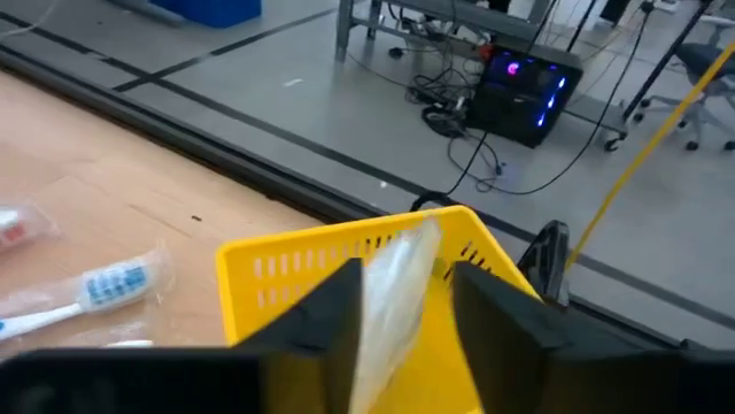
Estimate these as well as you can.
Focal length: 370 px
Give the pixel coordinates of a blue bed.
No blue bed in view, so I can't say.

For my depth test, please say which of point [702, 299] and point [195, 83] is the farther object. Tell me briefly.
Point [195, 83] is further away.

How much distance separates the camera from the packet at [391, 292]? Give it in m. Roughly is fine. Tell me briefly.
It's 0.12m away.

